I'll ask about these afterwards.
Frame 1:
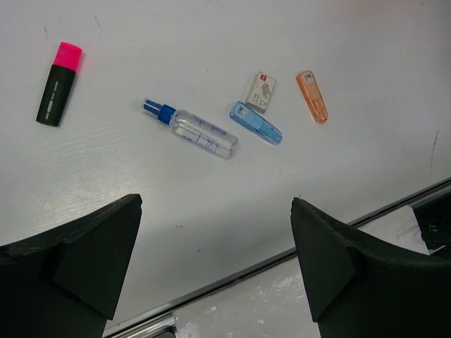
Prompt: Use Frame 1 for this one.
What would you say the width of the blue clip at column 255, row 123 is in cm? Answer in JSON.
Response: {"value_cm": 2.6}

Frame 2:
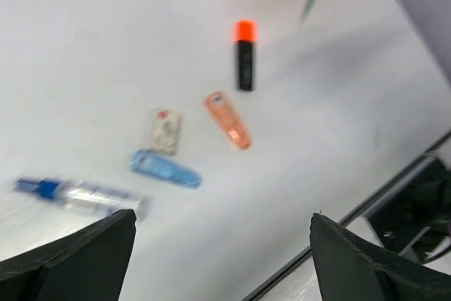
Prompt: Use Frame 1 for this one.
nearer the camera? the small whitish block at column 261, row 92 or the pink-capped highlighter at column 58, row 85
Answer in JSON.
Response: {"value": "pink-capped highlighter"}

